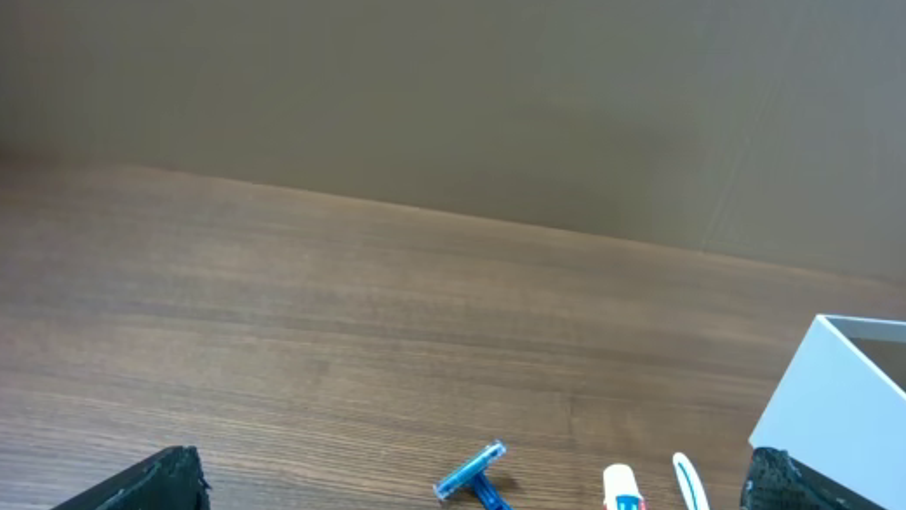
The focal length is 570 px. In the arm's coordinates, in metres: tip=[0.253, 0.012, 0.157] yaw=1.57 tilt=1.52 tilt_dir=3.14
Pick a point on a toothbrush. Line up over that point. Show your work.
Toothbrush: at (689, 481)
Where the gripper would land: below the image
Gap right in the image ≈ 0.148 m
Gap up in the image ≈ 0.155 m
Image right, in the arm's axes = (cos(yaw), sin(yaw)) = (cos(1.57), sin(1.57)) = (0.001, 1.000)
Image up, in the arm's axes = (-sin(yaw), cos(yaw)) = (-1.000, 0.001)
Move = gap right × image right + gap up × image up = 0.148 × (0.001, 1.000) + 0.155 × (-1.000, 0.001) = (-0.155, 0.148) m
Goal = tip + move = (0.253, 0.012) + (-0.155, 0.148) = (0.098, 0.160) m
Length of the move = √((-0.155)² + 0.148²) = 0.214 m
Already lined up (within 0.02 m)? 0.214 ≥ 0.02, so no
